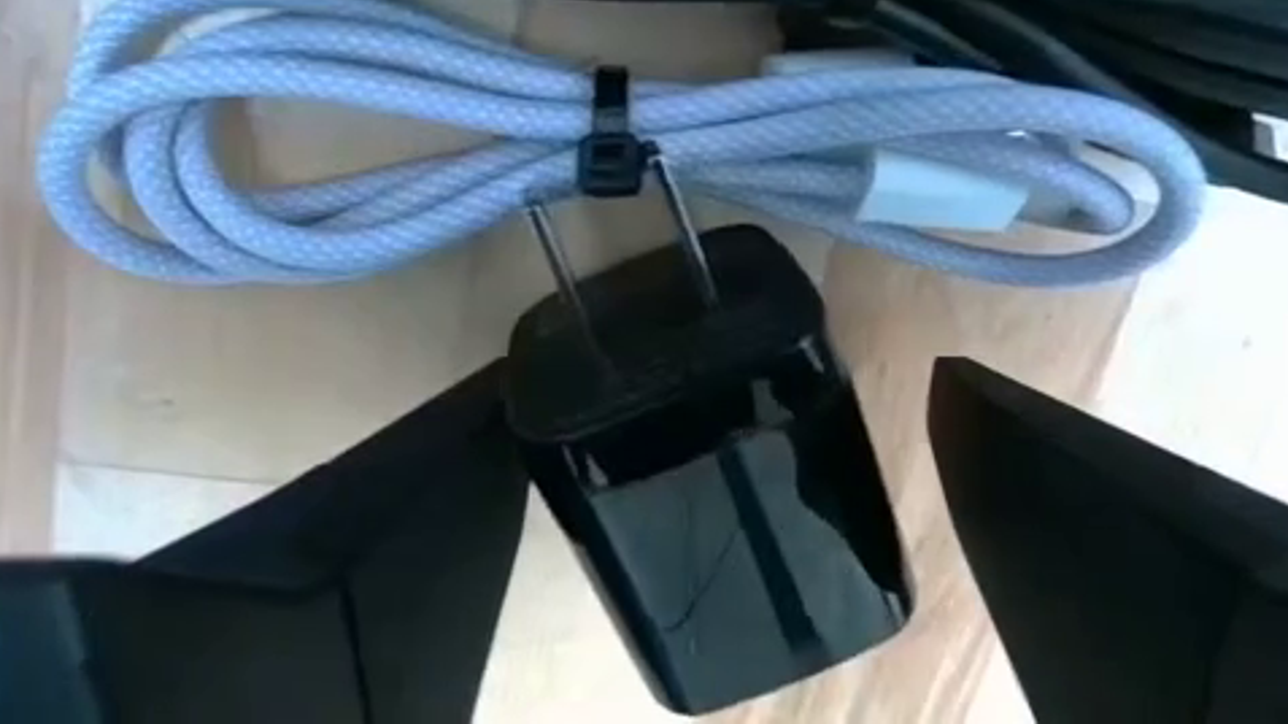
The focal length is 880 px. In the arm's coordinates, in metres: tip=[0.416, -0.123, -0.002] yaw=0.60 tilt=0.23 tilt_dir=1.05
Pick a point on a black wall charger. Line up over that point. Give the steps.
Black wall charger: at (706, 438)
Going straight down, the gripper lands at: (737, 399)
Offset right in the image ≈ -0.010 m
Offset up in the image ≈ 0.008 m, ignoring height (the point only appears below the landing spot because of the viewpoint)
Image right, in the arm's axes = (cos(yaw), sin(yaw)) = (cos(0.60), sin(0.60)) = (0.825, 0.565)
Image up, in the arm's axes = (-sin(yaw), cos(yaw)) = (-0.565, 0.825)
Move = offset right * image right + offset up * image up = -0.010 * (0.825, 0.565) + 0.008 * (-0.565, 0.825) = (-0.013, 0.001) m
New position = tip + move = (0.416, -0.123) + (-0.013, 0.001) = (0.403, -0.122) m
Length of the move = sqrt((-0.013)^2 + 0.001^2) = 0.013 m
Lined up to begin with (within 0.02 m)? 0.013 < 0.02, so yes
